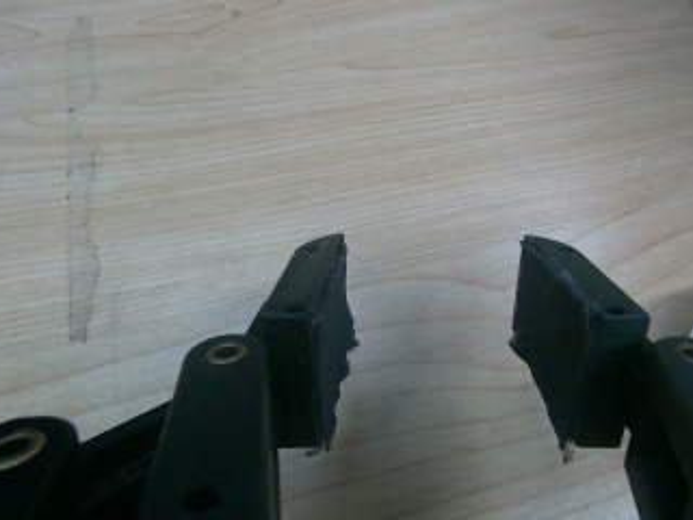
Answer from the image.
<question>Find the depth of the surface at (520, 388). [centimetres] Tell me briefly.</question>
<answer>12.4 cm or so.</answer>
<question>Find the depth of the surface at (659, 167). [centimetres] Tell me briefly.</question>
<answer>15.9 cm or so.</answer>
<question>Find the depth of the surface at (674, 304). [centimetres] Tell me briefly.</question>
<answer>13.4 cm or so.</answer>
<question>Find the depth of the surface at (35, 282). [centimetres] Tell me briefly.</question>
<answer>15.0 cm or so.</answer>
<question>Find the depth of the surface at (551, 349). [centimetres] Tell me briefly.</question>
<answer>8.5 cm or so.</answer>
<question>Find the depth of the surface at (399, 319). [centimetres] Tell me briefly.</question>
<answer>13.6 cm or so.</answer>
